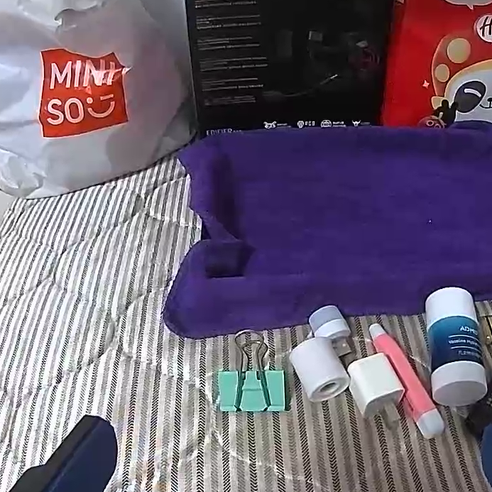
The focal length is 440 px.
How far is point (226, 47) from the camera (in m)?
0.387
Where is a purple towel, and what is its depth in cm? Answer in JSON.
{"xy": [379, 214], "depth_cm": 38.5}
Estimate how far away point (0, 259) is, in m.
0.355
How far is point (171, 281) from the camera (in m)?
0.338
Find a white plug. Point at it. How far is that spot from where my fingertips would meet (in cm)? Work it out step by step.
Where the fingertips would meet: at (299, 407), depth ~ 13.1 cm
White plug: at (377, 386), depth ~ 25.0 cm
Ahead = object depth - fingertip depth = 25.0 - 13.1 = 11.9 cm
Right of the fingertips ~ 4.6 cm
Down from the fingertips ~ 1.9 cm
Distance = sqrt(ahead**2 + right**2 + down**2) = sqrt(11.9**2 + 4.6**2 + 1.9**2) = 12.9 cm
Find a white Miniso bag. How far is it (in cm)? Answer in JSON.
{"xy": [74, 72], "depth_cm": 31.4}
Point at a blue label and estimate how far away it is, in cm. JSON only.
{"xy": [455, 346], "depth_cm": 25.9}
